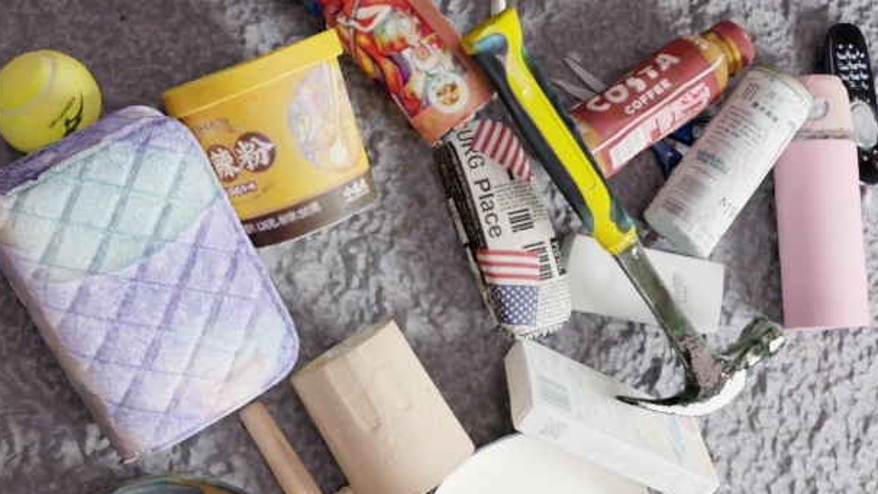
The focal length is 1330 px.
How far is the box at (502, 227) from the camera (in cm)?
95.2
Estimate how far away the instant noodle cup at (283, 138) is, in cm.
86.0
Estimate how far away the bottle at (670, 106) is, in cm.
98.9
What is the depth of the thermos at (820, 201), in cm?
104.6
